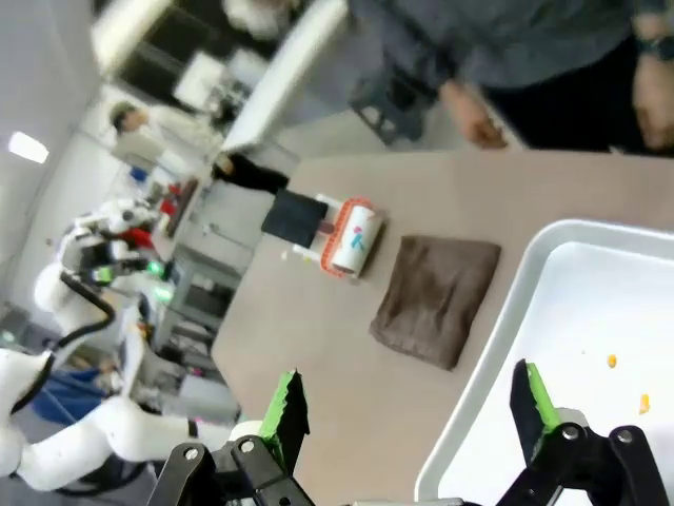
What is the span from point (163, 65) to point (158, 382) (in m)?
4.765

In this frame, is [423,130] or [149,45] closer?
[423,130]

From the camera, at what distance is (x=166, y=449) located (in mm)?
705

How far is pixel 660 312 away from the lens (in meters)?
0.253

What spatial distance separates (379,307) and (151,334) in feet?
6.736

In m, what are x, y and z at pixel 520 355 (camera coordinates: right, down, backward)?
(0.195, 0.094, -0.358)

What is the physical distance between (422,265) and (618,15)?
1.415 feet

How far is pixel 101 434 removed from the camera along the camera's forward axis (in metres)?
0.662

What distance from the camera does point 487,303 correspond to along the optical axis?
1.370 feet

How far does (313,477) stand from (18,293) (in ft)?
19.467

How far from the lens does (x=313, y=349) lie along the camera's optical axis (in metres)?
0.643

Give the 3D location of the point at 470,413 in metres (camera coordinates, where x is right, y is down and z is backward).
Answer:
(0.145, 0.156, -0.364)

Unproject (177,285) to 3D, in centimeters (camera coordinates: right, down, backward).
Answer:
(-90.9, 12.0, -214.2)

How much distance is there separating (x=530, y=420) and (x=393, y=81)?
220.7cm

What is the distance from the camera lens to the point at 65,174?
441.0cm

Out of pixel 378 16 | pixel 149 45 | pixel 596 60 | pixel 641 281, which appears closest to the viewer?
pixel 641 281

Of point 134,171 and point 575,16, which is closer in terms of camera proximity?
point 575,16

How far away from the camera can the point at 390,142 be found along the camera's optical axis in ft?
7.705

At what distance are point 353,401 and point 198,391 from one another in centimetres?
212.9

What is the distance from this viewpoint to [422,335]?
45.3 centimetres

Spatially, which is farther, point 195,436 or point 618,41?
point 195,436

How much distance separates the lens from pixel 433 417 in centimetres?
41.0

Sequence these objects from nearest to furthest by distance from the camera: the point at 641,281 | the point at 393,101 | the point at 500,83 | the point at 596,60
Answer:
1. the point at 641,281
2. the point at 596,60
3. the point at 500,83
4. the point at 393,101
